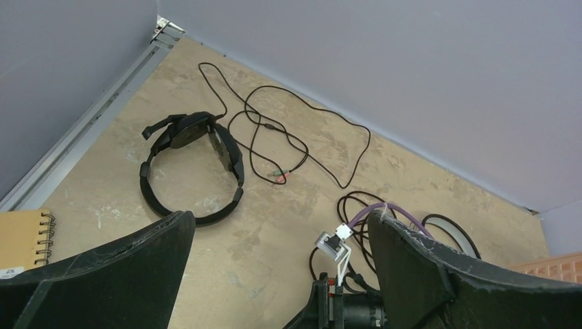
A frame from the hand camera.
Q1. If the image is split into two equal columns numbered 0 and 1 from the right, which holds the spiral notebook near <27, 226>, column 0 or column 1?
A1. column 1

Q2. If the image were flipped left-to-right, on which side of the spiral notebook near <27, 226> would the headphones near <189, 127> be, left or right?
A2. left

Q3. Compared with panning left, does panning the camera right carry more or less chance of the headphones near <189, 127> blocking the middle of the view?
A3. less

Q4. Trimming the image from the top edge downward, which of the headphones near <189, 127> or the spiral notebook near <27, 226> stays visible longer?
A4. the spiral notebook

